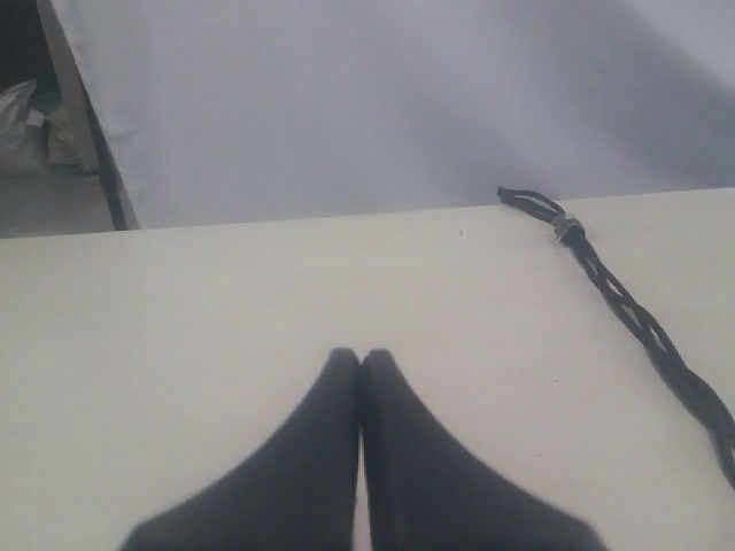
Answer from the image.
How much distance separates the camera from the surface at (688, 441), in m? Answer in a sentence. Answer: The range from the camera to the surface at (688, 441) is 0.377 m.
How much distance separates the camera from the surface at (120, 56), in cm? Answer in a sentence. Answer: Along the camera's viewing axis, the surface at (120, 56) is 77.9 cm out.
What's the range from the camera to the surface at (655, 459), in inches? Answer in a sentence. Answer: The depth of the surface at (655, 459) is 14.3 in.
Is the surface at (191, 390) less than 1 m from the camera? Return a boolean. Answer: True
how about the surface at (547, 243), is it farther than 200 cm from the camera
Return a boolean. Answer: False
